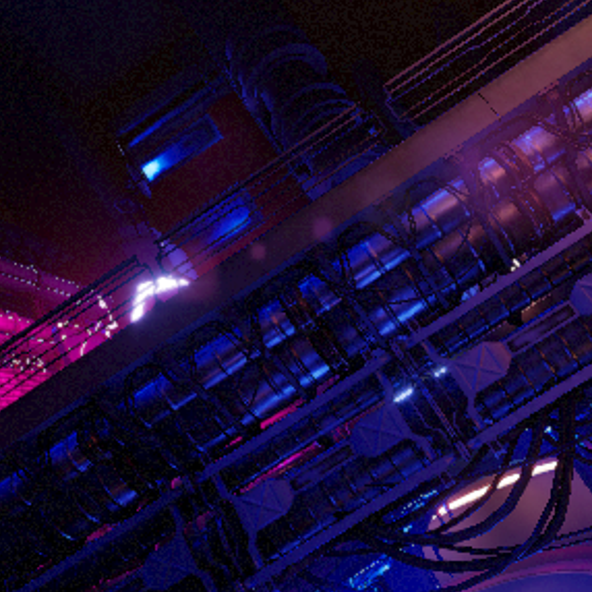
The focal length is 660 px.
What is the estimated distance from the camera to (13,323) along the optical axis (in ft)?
123

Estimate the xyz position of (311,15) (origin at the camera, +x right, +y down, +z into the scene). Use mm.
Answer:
(1711, -31835, 72274)

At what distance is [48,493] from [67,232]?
2166 inches

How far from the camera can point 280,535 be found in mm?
13698

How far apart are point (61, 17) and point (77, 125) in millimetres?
11390

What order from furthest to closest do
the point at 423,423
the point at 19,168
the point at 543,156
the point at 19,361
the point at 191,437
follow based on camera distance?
the point at 19,168 → the point at 19,361 → the point at 191,437 → the point at 423,423 → the point at 543,156

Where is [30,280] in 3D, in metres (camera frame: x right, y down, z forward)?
(-17.35, -1.18, 42.90)

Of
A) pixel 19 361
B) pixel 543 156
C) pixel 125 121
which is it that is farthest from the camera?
pixel 125 121

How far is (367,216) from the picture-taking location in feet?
41.3

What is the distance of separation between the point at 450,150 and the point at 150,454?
345 inches

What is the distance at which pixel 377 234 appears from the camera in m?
13.0

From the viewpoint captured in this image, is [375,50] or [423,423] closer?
[423,423]

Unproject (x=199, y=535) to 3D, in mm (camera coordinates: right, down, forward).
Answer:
(-1930, 4687, 13607)

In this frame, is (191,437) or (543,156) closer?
(543,156)

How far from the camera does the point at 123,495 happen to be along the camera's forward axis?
14.6 meters

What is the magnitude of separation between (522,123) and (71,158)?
2270 inches

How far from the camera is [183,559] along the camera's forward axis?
13571 millimetres

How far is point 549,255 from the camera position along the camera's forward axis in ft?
42.1

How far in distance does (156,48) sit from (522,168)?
236ft

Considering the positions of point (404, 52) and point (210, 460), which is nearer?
point (210, 460)

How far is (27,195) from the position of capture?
6370 cm

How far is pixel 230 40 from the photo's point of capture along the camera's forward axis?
184 feet

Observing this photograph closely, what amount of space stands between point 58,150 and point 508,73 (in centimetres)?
5869
